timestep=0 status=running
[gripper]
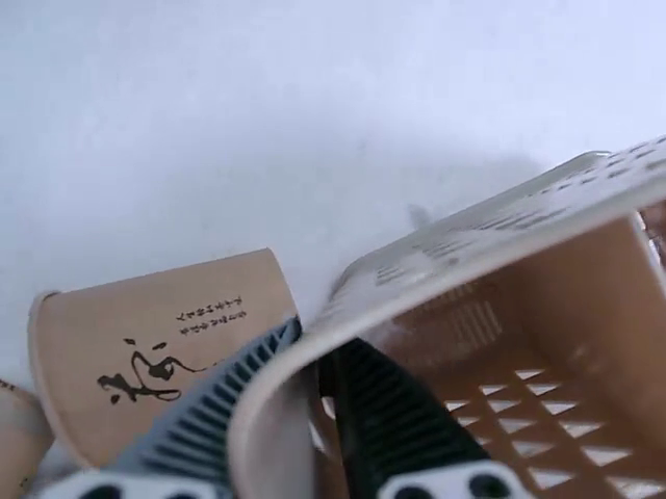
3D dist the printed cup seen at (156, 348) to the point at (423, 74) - 18.6 cm
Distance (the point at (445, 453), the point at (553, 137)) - 21.1 cm
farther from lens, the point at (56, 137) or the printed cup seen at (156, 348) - the point at (56, 137)
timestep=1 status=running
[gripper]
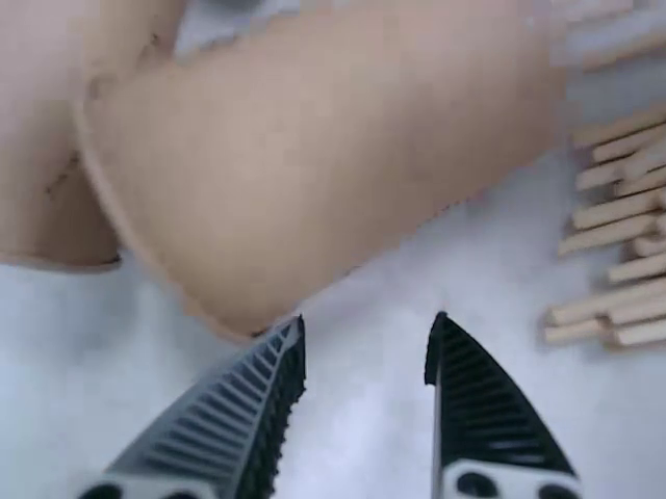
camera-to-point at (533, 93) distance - 9.1 cm
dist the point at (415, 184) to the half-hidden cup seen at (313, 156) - 2.2 cm
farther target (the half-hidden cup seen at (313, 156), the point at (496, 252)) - the point at (496, 252)
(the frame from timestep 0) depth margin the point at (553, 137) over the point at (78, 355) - 8.7 cm
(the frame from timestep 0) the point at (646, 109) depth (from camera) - 24.8 cm
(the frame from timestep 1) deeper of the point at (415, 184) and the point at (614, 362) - the point at (614, 362)
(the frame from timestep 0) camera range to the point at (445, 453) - 7.9 cm
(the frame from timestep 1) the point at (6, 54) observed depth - 10.2 cm
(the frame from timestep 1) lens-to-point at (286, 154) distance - 8.7 cm
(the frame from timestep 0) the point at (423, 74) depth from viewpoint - 24.6 cm
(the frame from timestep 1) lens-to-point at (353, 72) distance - 8.7 cm
